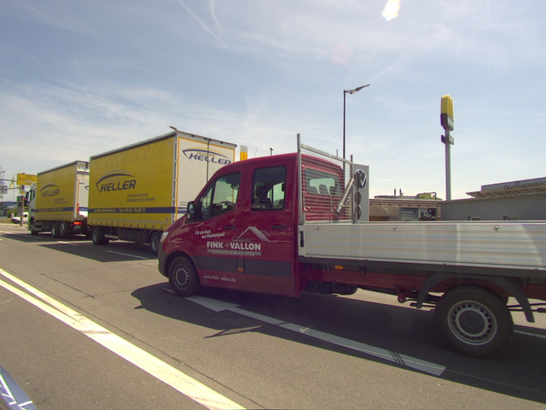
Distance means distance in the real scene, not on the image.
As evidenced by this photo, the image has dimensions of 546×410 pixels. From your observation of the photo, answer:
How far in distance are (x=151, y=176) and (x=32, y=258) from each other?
4.48m

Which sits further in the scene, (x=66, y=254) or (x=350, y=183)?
(x=66, y=254)

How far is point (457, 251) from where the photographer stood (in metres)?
3.47

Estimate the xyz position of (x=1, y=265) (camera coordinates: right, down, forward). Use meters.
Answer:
(-7.39, 1.61, 9.17)

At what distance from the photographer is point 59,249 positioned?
536 inches

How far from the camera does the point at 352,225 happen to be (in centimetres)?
407

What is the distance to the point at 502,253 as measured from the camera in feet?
10.8

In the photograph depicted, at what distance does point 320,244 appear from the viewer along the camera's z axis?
433 centimetres

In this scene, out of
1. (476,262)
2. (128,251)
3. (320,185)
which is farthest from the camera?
(128,251)

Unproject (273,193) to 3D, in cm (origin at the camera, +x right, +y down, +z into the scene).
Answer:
(0, -16, 483)

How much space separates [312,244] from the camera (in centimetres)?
441

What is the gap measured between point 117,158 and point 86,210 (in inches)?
201

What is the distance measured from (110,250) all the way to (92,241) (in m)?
5.93

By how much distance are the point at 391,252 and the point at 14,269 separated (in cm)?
931

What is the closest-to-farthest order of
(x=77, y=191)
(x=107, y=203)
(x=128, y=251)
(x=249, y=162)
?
(x=249, y=162)
(x=128, y=251)
(x=107, y=203)
(x=77, y=191)

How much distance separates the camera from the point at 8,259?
10491mm

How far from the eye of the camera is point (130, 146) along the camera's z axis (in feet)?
42.6

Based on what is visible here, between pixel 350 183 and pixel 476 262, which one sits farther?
pixel 350 183

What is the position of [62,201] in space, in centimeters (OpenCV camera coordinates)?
(-1146, -18, 1838)

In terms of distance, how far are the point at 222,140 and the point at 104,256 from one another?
217 inches

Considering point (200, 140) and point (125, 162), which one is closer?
point (200, 140)

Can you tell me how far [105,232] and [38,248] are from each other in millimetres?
2546

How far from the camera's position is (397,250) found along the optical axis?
3.81m
